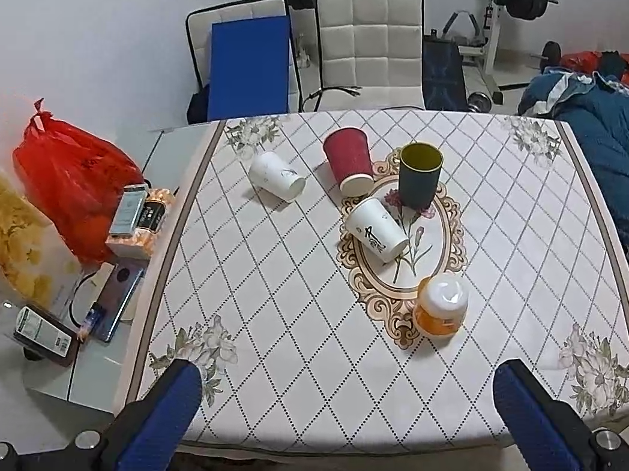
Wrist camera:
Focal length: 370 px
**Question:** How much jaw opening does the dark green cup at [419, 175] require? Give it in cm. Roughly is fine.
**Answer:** ~7 cm.

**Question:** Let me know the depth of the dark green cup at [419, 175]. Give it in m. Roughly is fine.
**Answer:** ~0.58 m.

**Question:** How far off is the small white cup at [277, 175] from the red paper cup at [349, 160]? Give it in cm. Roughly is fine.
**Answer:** ~13 cm.

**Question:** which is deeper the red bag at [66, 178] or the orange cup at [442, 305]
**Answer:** The red bag.

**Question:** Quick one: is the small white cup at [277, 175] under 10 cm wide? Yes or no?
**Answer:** Yes.

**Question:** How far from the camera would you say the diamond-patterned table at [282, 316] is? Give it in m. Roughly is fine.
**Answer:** ~0.56 m.

